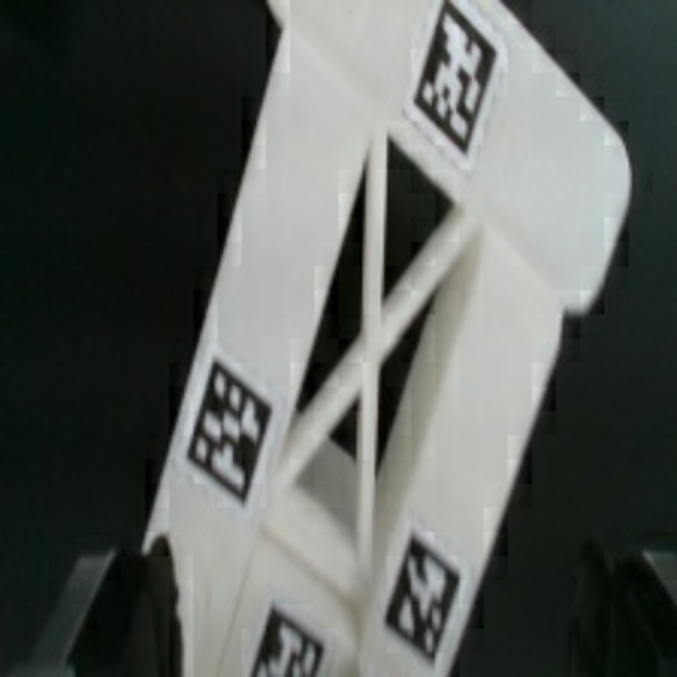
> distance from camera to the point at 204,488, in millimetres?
161 millimetres
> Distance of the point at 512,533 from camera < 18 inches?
yes
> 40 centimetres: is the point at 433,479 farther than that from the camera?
no
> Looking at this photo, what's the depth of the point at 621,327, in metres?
0.259 metres
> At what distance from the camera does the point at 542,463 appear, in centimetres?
26.5 centimetres
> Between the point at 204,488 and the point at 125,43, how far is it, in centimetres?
12.8 centimetres
